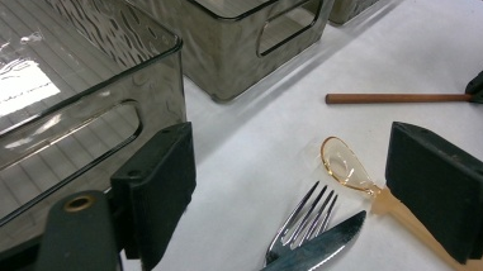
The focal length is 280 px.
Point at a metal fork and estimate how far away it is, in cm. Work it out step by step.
Position in the image: (296, 232)
Edge pixels: (288, 219), (312, 238)
Apparent size = sqrt((312 - 288)^2 + (238 - 219)^2) = 31 px
True size: about 1.8 cm
Distance = focal length * true size / apparent size = 280 * 1.8 / 31 = 16.3 cm
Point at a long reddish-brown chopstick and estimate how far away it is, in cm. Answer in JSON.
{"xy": [335, 98], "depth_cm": 23.9}
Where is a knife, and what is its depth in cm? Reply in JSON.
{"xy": [311, 255], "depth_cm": 15.5}
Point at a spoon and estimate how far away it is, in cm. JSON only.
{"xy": [344, 166], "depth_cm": 20.2}
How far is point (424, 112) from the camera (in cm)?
25.2
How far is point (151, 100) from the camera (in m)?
0.146
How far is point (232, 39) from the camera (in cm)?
17.5
